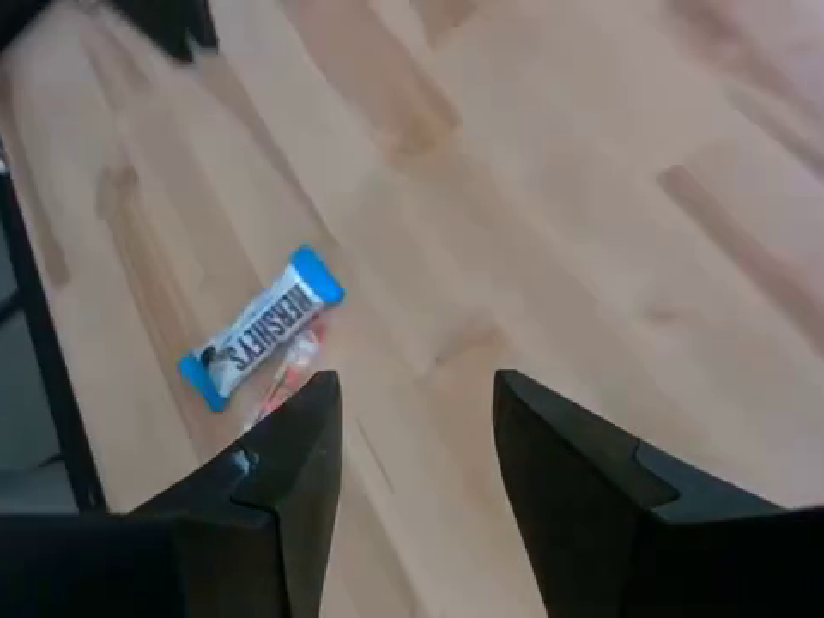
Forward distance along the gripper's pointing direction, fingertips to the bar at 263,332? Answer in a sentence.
Projected onto the approach axis, the distance from the fingertips to the bar at 263,332 comes to 6.2in.

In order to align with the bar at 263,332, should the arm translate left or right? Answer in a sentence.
For alignment with the bar at 263,332, the direction of travel is left.

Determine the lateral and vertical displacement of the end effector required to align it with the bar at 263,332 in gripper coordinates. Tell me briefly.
Move 2.6in left and 2.1in down.

